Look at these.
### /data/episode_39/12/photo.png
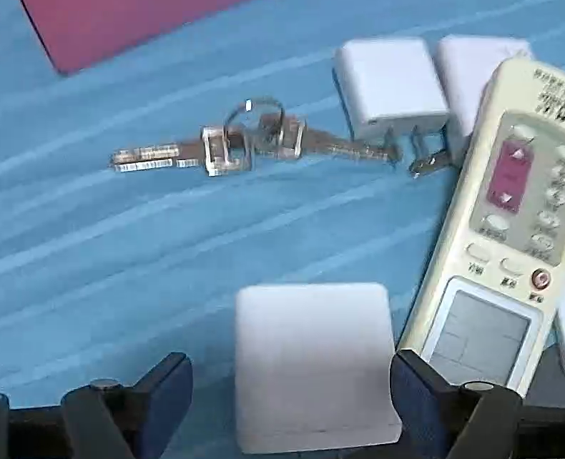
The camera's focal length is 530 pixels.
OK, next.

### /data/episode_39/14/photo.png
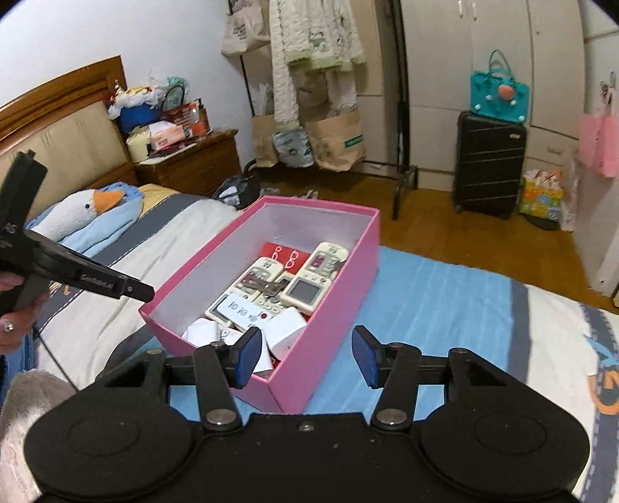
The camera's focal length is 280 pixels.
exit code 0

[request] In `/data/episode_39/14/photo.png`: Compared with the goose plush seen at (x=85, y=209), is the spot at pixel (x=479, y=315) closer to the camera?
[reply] yes
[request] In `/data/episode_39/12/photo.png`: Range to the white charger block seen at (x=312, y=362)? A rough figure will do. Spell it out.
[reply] one hundred seventy-five millimetres
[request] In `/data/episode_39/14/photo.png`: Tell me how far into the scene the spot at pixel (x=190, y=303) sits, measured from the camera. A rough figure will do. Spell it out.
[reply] three hundred ninety millimetres
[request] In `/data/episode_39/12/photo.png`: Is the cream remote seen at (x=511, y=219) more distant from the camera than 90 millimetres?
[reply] yes
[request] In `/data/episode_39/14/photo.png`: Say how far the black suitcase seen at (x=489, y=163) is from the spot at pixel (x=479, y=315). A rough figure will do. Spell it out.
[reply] one thousand one hundred sixty-six millimetres
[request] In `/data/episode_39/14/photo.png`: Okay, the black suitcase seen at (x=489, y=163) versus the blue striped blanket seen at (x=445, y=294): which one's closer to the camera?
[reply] the blue striped blanket
